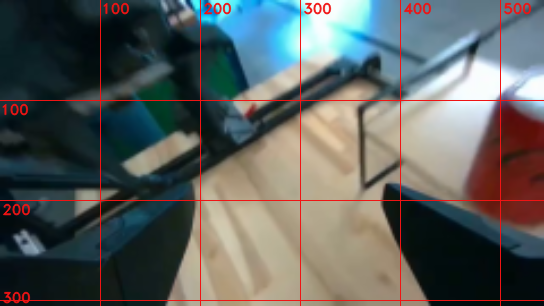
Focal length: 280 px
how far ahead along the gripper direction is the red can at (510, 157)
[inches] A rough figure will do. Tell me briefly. About 3in along the axis.
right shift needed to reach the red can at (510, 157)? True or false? True
